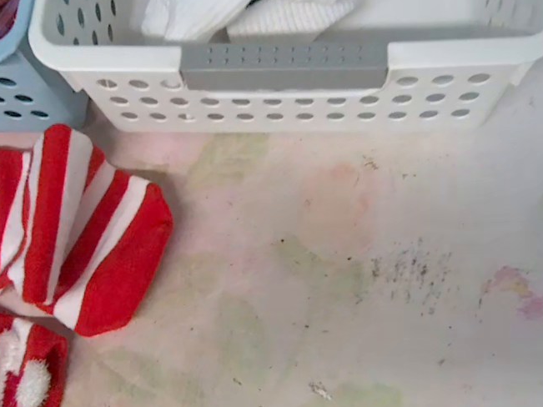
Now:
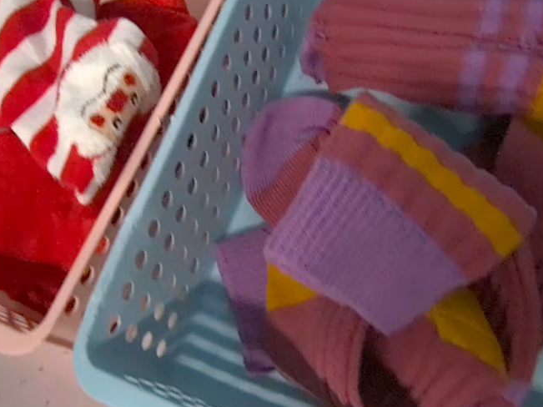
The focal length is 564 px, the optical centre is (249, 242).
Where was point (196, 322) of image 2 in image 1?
out of view
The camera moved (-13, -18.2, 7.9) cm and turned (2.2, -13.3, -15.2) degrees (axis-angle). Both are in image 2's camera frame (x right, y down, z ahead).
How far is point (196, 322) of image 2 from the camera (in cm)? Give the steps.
Same point in image 1: out of view, so can't triangulate
Estimated depth ≈ 31.6 cm
